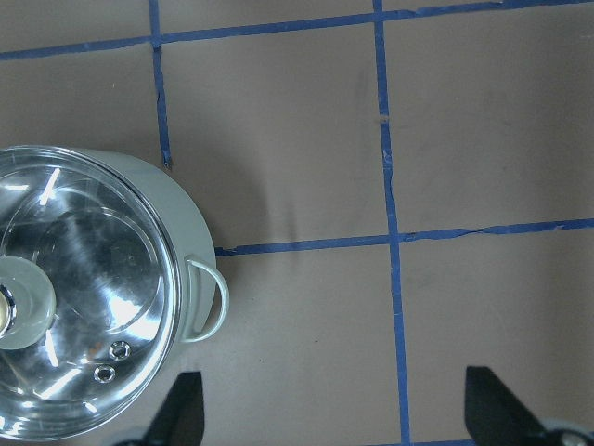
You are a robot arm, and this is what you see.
What left/right and up/down correction puts the lid at pixel (83, 241) dead ahead of the jaws?
1: left 23.8 centimeters / up 0.6 centimeters 2: right 23.8 centimeters / up 0.6 centimeters
1
How far must the jaws travel forward to reach the level of the lid at pixel (83, 241)?
1: 13.5 centimeters 2: 29.4 centimeters
2
